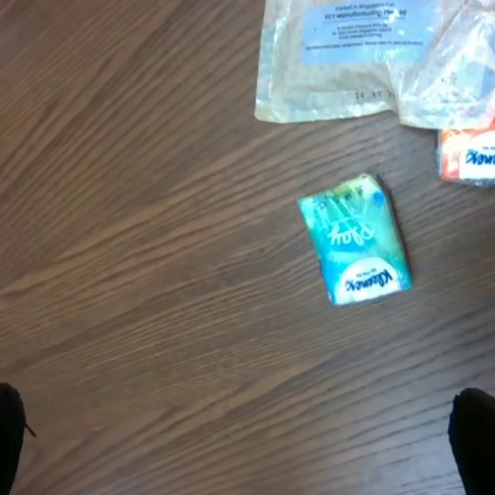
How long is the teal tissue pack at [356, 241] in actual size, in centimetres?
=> 7.2 cm
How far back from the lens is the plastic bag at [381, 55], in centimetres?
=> 25.1 cm
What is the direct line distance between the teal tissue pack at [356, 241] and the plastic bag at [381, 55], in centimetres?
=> 10.7 cm
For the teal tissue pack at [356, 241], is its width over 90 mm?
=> No
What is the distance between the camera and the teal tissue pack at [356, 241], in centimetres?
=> 26.8 cm
